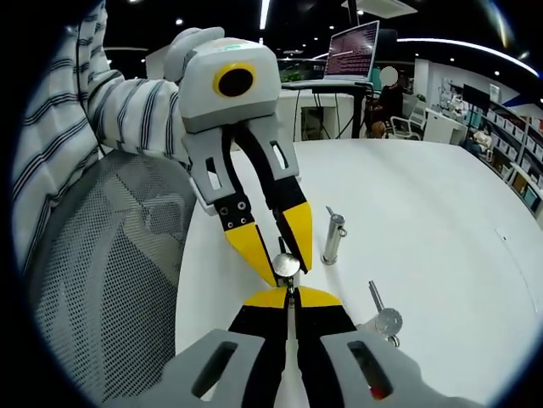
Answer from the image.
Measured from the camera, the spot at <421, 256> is 17.8 centimetres away.
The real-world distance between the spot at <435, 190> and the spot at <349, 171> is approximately 20.5 centimetres.
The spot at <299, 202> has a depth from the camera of 12.9 centimetres.
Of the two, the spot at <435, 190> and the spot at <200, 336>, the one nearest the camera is the spot at <200, 336>.
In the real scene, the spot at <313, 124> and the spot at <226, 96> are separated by 254.0 centimetres, point to point.
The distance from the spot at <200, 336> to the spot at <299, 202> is 15.7 centimetres.
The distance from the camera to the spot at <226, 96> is 9.5 centimetres.
